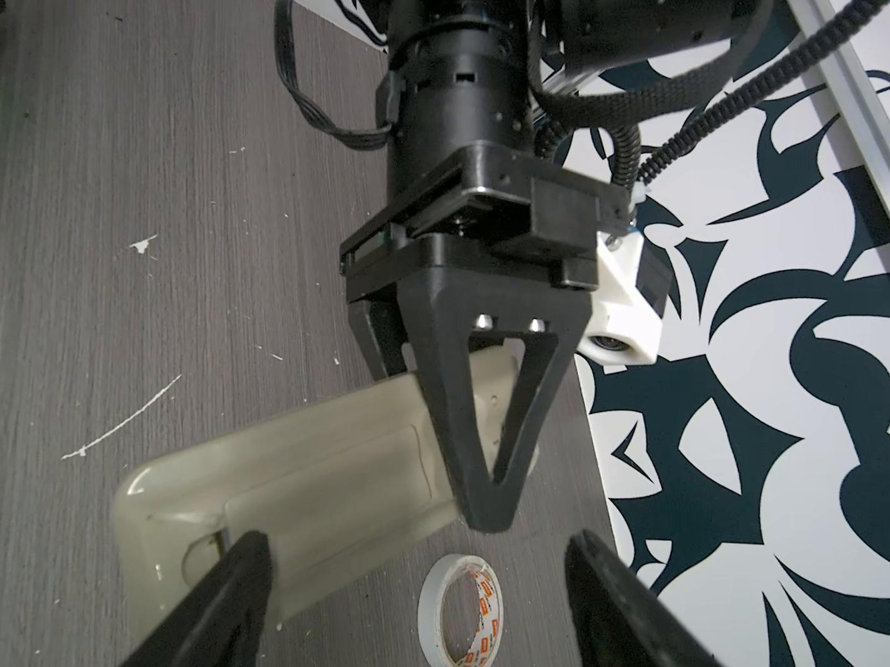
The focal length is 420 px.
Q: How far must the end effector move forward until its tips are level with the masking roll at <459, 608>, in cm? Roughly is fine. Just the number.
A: 19
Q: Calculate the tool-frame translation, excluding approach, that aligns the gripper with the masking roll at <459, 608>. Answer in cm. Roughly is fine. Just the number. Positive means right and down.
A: (4, 34)
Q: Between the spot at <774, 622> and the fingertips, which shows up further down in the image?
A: the spot at <774, 622>
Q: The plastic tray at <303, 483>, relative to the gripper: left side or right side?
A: left
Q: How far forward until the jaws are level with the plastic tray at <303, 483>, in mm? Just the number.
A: 20
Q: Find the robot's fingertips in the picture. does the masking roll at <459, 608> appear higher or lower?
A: lower
